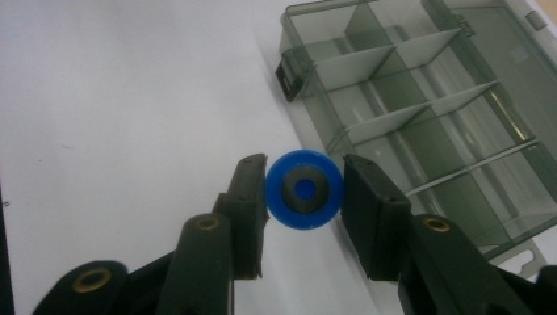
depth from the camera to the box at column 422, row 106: 18.5 centimeters
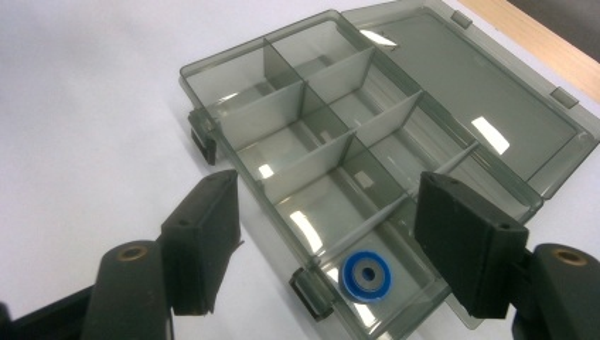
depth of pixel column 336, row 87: 23.1 centimeters
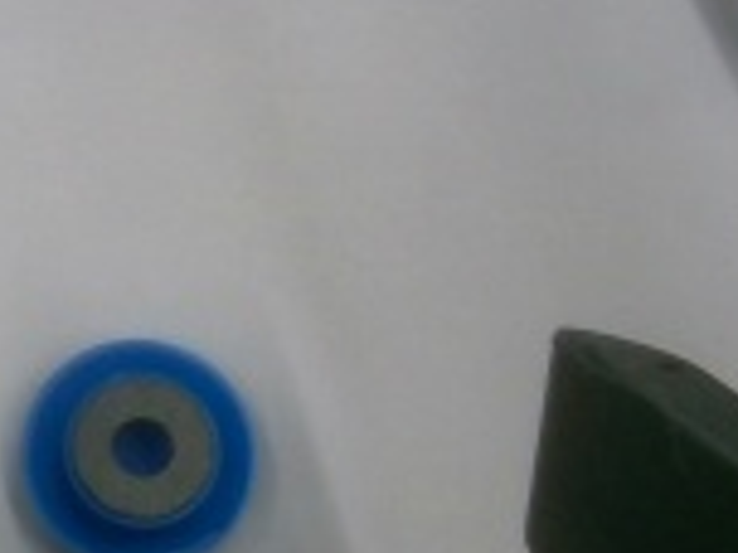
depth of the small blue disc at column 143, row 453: 13.0 centimeters
